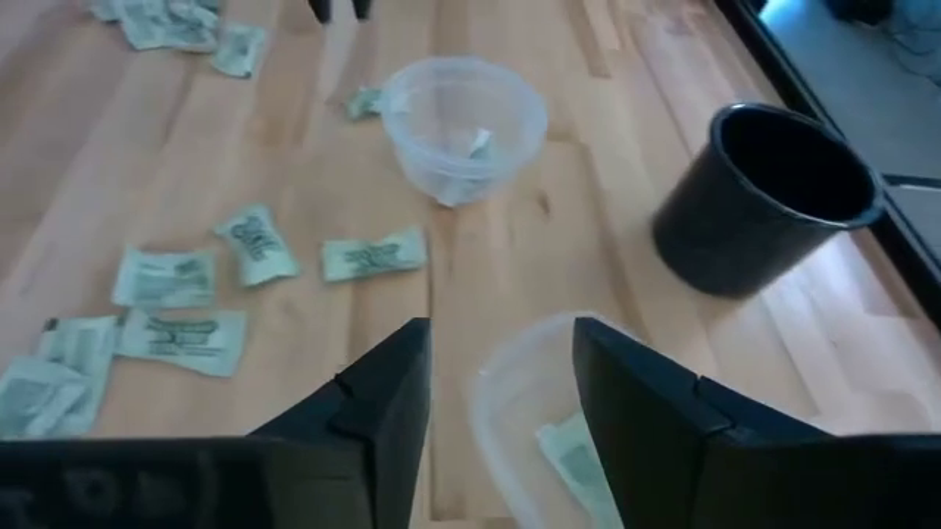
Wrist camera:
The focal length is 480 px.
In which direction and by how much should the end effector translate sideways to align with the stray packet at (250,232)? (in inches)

left: 5.5 in

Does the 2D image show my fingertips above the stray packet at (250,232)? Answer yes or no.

no

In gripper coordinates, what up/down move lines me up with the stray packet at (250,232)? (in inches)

down: 1.1 in

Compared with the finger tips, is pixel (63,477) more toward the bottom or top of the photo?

bottom

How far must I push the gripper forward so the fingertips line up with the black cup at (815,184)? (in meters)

~0.205 m

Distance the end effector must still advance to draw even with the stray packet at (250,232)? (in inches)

~6.8 in

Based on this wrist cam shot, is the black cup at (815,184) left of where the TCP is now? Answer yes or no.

no

